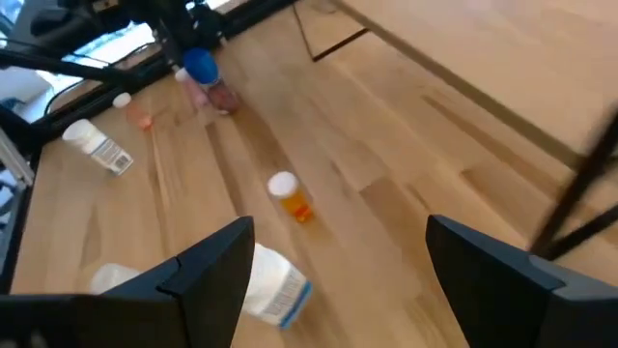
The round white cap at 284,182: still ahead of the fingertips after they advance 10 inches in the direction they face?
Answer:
no
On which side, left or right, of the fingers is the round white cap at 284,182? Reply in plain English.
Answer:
My answer: left.
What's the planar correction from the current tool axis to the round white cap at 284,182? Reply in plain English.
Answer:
It's 1.6 inches to the left and 2.2 inches down in the gripper's frame.
